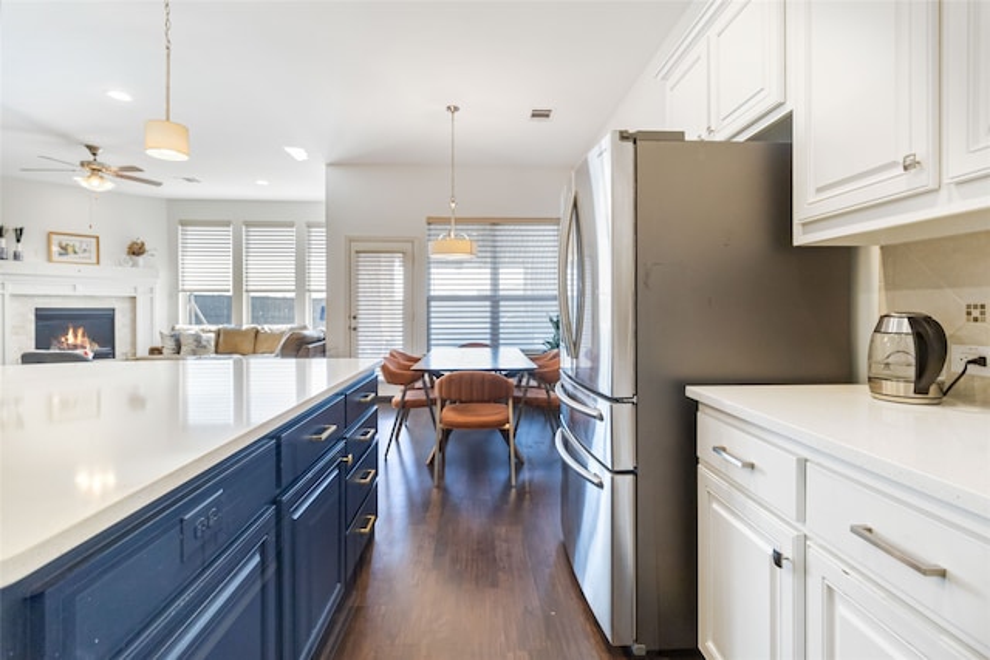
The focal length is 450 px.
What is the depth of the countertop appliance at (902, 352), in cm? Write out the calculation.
Endpoints: (908, 312), (909, 403)
True size ≈ 23.3 cm
Size in pixels = √((909 − 908)² + (403 − 312)²) = 91 px
Distance = focal length × true size / size in pixels = 450 × 23.3 / 91 = 115.2 cm
